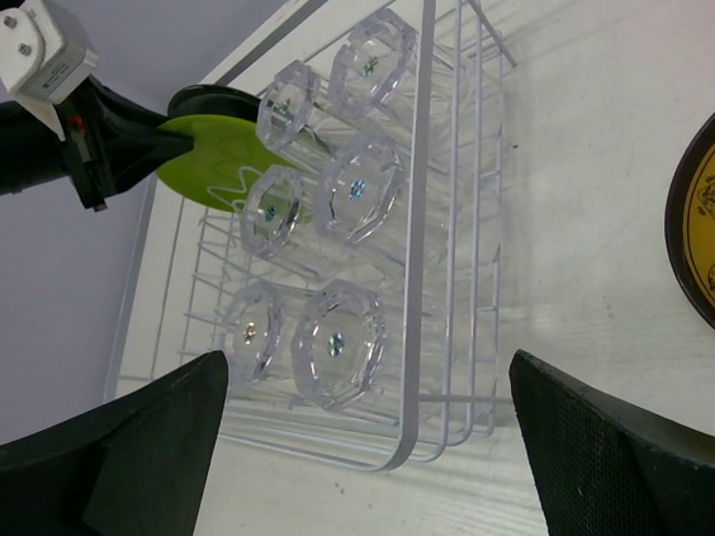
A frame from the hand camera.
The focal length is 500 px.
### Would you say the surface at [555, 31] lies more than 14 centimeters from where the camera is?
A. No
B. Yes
B. Yes

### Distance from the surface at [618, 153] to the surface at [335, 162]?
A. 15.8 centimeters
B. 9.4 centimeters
A. 15.8 centimeters

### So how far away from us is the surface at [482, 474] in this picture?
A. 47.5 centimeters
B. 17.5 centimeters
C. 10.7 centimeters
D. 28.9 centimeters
D. 28.9 centimeters

